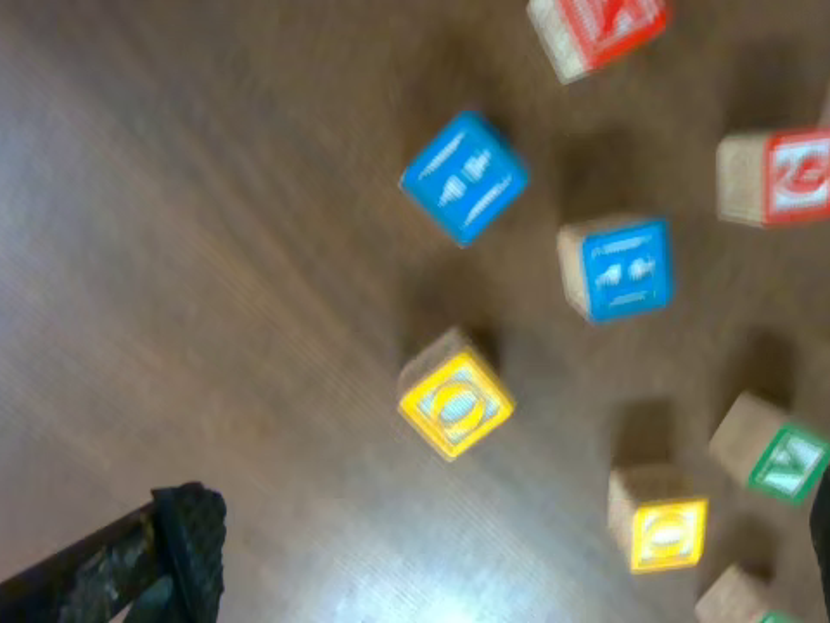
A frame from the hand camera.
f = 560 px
Measured left/right from the fingertips, the wooden letter block @ column 656, row 520 sits 6.4cm right.
The axial distance from the jaws to the wooden letter block @ column 656, row 520 is 9.5cm.
